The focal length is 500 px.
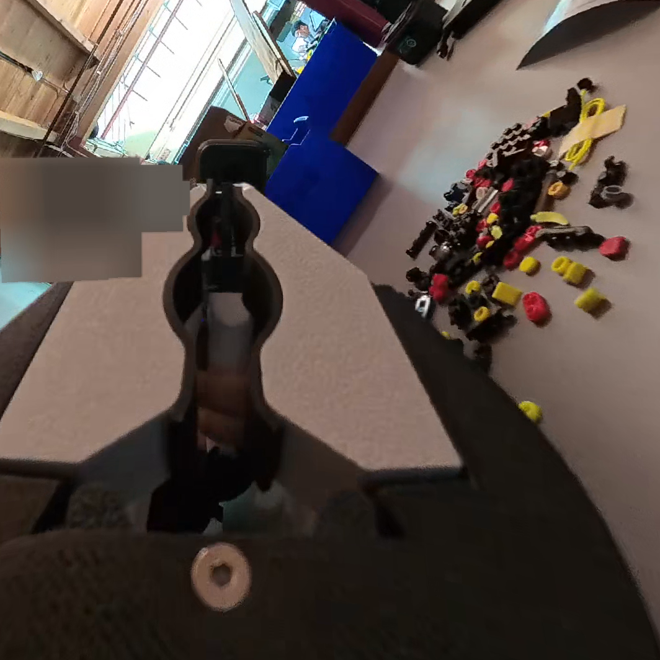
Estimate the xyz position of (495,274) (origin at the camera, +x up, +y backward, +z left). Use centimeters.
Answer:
(3.2, -27.6, -8.0)

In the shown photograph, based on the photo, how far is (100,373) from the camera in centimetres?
7.3

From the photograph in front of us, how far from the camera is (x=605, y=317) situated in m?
0.206

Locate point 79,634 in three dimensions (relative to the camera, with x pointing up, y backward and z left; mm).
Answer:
(-27, -48, 24)

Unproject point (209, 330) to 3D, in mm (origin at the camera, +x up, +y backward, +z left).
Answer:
(1, -252, 63)

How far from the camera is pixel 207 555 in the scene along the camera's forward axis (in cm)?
5.6

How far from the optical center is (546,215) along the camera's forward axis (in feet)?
0.837

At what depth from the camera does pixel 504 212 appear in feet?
0.902

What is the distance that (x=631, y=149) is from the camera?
0.770ft

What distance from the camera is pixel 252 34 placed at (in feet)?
4.212

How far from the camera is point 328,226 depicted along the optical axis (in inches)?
22.77

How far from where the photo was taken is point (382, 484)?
70 mm
